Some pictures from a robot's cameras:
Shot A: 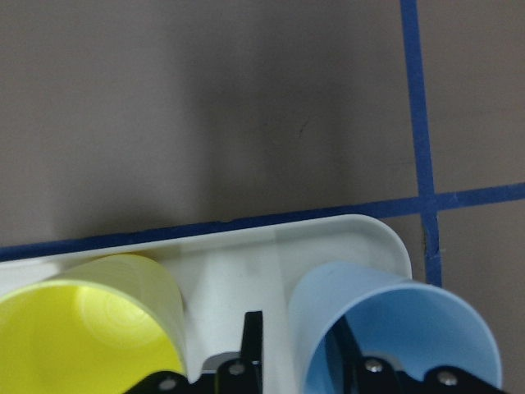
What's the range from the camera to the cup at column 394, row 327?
19.6 cm.

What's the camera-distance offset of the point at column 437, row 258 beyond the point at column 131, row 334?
3.4 cm.

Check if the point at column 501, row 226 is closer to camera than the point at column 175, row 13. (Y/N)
N.

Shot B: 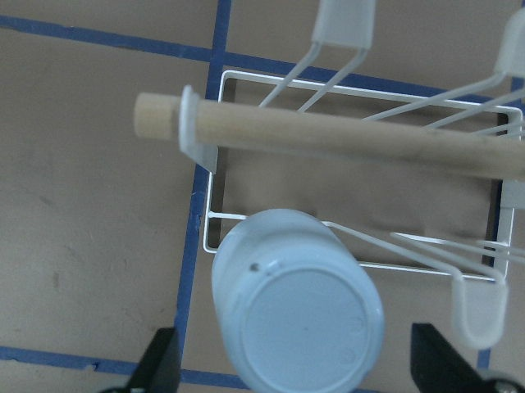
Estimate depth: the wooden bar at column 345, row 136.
11.4 cm.

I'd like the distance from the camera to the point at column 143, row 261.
28.1 cm.

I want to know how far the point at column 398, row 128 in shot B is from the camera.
11.6 cm.

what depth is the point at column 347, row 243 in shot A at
21.9 cm.

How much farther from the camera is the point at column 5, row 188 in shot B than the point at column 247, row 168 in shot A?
6.3 cm.

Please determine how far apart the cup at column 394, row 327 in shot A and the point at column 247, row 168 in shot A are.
11.4 cm.

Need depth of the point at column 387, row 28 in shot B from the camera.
29.0 cm.

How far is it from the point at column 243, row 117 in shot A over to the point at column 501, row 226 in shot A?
17.1 cm.

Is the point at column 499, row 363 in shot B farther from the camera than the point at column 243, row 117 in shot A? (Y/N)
Y.

